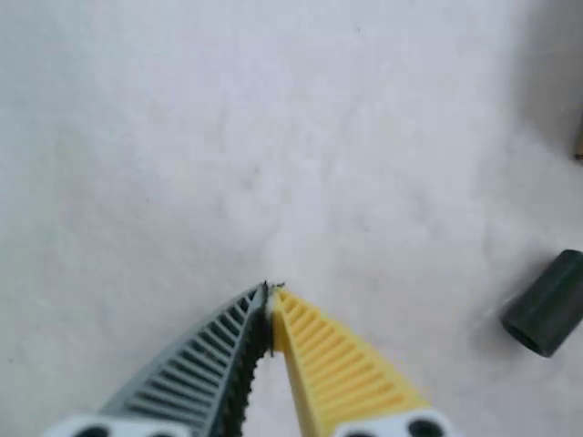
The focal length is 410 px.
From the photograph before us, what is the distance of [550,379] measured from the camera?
146 mm

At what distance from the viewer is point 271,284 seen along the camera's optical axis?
145 millimetres

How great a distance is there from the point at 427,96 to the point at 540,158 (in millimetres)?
48

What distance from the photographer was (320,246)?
0.15 meters

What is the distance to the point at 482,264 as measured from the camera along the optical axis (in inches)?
5.89

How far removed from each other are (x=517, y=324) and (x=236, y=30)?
14.4cm

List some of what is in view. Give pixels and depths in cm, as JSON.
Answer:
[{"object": "dark sleeve", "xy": [547, 304], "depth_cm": 13.7}]

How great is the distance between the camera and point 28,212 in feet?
0.47

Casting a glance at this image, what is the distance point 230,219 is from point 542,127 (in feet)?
0.40

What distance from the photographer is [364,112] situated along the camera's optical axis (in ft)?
0.51

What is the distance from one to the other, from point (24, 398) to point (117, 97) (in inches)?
4.27

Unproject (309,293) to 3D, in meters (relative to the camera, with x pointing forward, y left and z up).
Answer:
(0.146, -0.006, -0.026)

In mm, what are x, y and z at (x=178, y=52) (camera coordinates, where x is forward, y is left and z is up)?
(153, 42, 62)

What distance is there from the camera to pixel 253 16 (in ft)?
0.51

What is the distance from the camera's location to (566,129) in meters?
0.16
